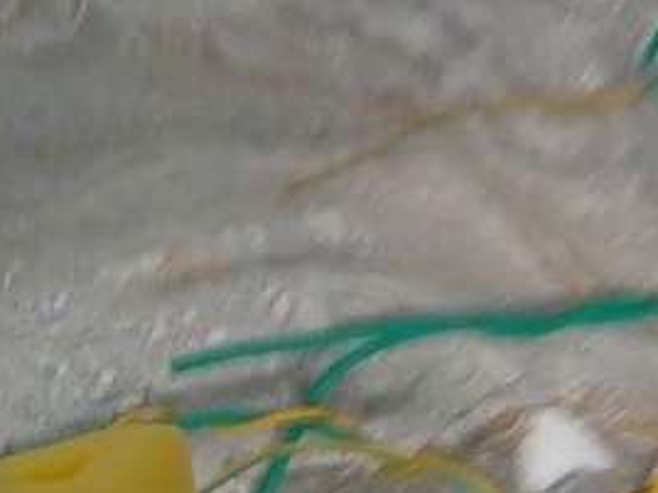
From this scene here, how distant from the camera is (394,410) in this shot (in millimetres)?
227

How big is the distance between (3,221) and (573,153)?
0.434 ft

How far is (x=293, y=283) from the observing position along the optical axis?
23.1cm

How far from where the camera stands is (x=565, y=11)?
235mm

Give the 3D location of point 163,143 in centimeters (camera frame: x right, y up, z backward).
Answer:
(-3.8, 2.4, -23.4)

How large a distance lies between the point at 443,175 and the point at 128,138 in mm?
74

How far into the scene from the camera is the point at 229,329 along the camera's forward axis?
230 millimetres

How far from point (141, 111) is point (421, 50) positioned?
0.07m

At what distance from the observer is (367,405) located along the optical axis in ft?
0.75

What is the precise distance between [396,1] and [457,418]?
0.333 ft

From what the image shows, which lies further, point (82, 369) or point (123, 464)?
point (82, 369)

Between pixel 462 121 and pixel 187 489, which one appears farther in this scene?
pixel 462 121

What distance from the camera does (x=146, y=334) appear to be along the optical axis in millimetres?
230

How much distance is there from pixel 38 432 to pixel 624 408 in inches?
5.14

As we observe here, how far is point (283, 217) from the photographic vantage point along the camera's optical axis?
232 mm

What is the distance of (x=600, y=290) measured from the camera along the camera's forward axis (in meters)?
0.23

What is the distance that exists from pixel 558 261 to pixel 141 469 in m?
0.16

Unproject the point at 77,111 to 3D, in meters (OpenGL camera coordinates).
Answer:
(-0.057, 0.032, -0.236)

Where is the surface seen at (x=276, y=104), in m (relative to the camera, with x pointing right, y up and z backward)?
(-0.012, 0.034, -0.235)

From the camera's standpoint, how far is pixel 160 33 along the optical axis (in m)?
0.24
